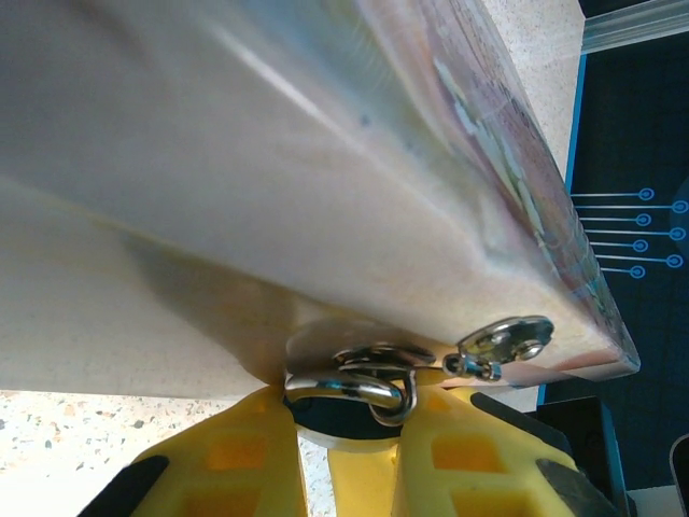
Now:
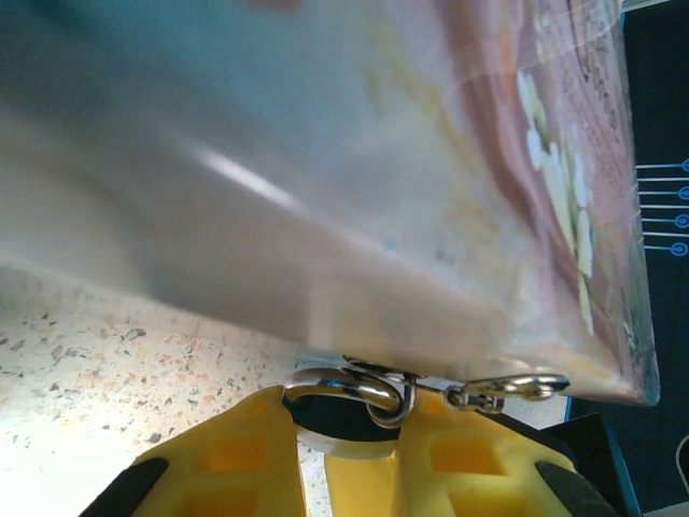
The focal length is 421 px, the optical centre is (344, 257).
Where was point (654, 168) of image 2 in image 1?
[614, 196]
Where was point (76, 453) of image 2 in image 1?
[71, 432]
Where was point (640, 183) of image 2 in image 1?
[602, 210]
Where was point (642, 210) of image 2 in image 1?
[604, 235]
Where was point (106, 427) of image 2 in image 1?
[95, 412]
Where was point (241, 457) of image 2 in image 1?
on the gripper
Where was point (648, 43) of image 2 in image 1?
[608, 82]
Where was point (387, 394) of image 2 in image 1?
moved
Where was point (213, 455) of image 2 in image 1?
on the gripper
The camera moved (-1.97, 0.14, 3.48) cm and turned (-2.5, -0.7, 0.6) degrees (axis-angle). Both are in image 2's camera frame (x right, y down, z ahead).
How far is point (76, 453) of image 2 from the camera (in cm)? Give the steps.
Same point in image 1: (71, 432)
Lens distortion: small
Corrected for the turn = (71, 432) rotated by (2.5, 0.7, -0.6) degrees = (84, 412)
Shift in y = 412 - 453 = -41 px
Pixels from centre = 412 - 257 = 155 px
Depth = (focal length × move down - pixels from centre × move ahead) / shift = (421 × 0.14 - 155 × 3.48) / (-41) = (58.94 - 539.4) / (-41) = -480.46 / (-41) = 11.7 cm
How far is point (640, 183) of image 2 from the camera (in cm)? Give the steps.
Same point in image 1: (602, 210)
Lens distortion: small
Corrected for the turn = (602, 210) rotated by (2.5, 0.7, -0.6) degrees = (610, 188)
Shift in x = 610 - 640 = -30 px
Pixels from centre = 610 - 344 = 266 px
Depth = (focal length × move right - pixels from centre × move ahead) / shift = (421 × (-1.97) - 266 × 3.48) / (-30) = (-829.37 - 925.68) / (-30) = -1755.05 / (-30) = 58.5 cm
